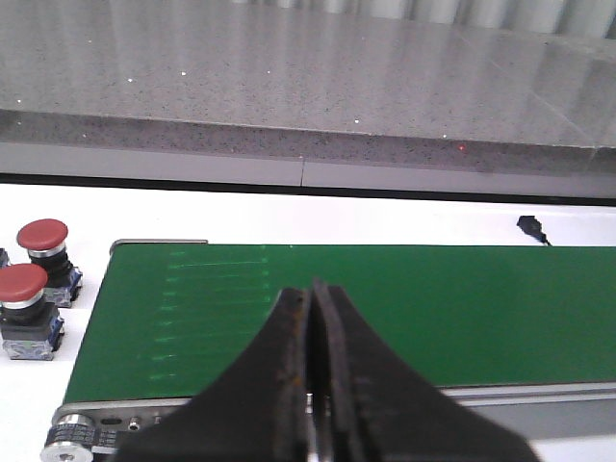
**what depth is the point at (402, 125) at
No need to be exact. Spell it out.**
Five hundred ninety-eight millimetres

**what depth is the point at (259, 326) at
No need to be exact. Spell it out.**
Three hundred thirty-four millimetres

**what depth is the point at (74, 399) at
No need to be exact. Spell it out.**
Two hundred eighty-three millimetres

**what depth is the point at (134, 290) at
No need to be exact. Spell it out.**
Three hundred sixty millimetres

